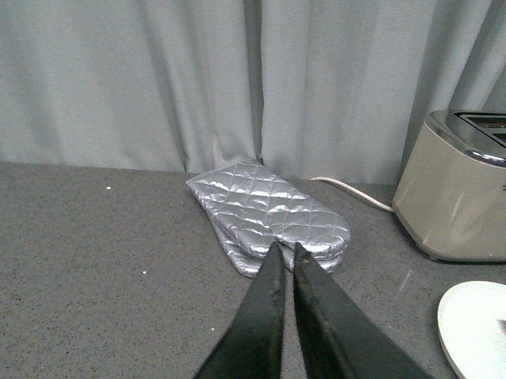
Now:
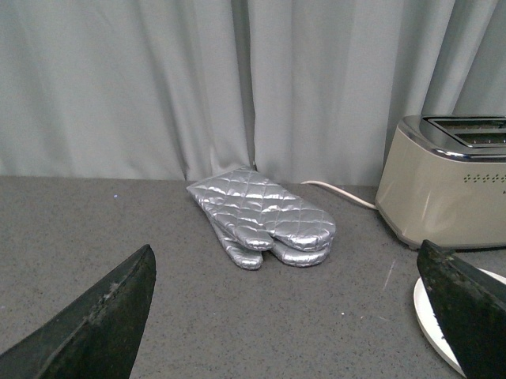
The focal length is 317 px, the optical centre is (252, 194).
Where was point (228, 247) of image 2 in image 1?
[230, 252]
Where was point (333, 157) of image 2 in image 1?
[347, 152]
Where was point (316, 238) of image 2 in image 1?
[329, 246]
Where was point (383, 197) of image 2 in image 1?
[402, 199]
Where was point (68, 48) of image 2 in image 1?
[55, 21]
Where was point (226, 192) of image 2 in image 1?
[229, 188]
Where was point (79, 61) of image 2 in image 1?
[68, 37]
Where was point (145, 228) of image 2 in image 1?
[139, 226]
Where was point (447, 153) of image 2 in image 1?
[485, 156]
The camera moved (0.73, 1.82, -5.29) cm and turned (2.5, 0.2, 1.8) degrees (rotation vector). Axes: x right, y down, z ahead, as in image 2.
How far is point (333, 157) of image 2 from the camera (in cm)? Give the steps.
In image 1: (347, 152)
Lens distortion: small
Corrected for the turn = (347, 152) rotated by (-2.5, -0.2, -1.8) degrees = (344, 163)
Shift in x = 344 - 333 = 11 px
Pixels from centre = 344 - 252 = 92 px
Depth = (focal length · move right - pixels from centre · move ahead) / shift = (317 · 0.73 - 92 · (-5.29)) / 11 = (231.41 - (-486.68)) / 11 = 718.09 / 11 = 65.3 cm
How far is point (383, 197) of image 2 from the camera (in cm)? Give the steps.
In image 1: (402, 199)
Lens distortion: small
Corrected for the turn = (402, 199) rotated by (-2.5, -0.2, -1.8) degrees = (401, 208)
Shift in x = 401 - 383 = 18 px
Pixels from centre = 401 - 252 = 149 px
Depth = (focal length · move right - pixels from centre · move ahead) / shift = (317 · 0.73 - 149 · (-5.29)) / 18 = (231.41 - (-788.21)) / 18 = 1019.62 / 18 = 56.6 cm
